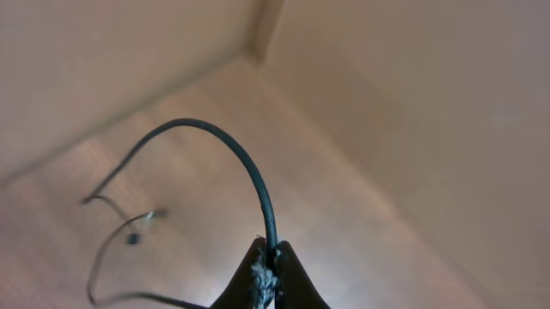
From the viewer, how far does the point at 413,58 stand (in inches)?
16.14

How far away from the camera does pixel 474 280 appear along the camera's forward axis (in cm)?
57.3

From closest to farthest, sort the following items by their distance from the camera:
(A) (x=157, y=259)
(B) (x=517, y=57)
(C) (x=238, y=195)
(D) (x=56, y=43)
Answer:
(B) (x=517, y=57), (D) (x=56, y=43), (A) (x=157, y=259), (C) (x=238, y=195)

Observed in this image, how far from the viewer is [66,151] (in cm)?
49.6

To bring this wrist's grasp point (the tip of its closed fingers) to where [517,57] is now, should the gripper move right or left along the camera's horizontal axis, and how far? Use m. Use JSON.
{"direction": "right", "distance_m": 0.287}

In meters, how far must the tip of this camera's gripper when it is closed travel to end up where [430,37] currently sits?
0.404

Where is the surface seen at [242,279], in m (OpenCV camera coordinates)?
(-0.008, 0.029, 0.066)

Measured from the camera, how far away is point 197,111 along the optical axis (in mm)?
601

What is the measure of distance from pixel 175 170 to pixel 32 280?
26.2 cm

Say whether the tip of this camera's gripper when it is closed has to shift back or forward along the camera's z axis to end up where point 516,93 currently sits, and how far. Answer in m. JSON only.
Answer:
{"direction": "forward", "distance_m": 0.251}

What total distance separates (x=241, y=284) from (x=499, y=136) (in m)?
0.460

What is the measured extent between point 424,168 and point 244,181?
339mm

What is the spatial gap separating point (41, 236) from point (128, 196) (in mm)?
133

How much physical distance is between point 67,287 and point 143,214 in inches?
5.71

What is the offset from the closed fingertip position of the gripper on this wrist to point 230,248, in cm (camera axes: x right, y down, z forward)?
(-8.0, 13.4, 40.5)

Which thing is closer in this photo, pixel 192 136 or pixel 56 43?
pixel 56 43

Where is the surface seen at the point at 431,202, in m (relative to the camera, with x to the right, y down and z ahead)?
(0.301, 0.091, 0.536)

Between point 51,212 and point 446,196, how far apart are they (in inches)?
26.78

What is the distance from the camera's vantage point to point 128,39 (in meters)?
0.422

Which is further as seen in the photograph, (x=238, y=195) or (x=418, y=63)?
(x=238, y=195)

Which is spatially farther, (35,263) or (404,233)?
(404,233)

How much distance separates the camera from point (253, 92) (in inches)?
26.01

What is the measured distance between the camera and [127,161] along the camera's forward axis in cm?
51.8

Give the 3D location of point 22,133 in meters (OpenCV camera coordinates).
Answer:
(-0.377, -0.032, 0.411)

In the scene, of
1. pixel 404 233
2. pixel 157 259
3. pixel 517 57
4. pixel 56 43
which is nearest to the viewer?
pixel 517 57

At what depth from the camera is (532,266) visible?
1.529 feet

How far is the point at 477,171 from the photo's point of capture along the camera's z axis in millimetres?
438
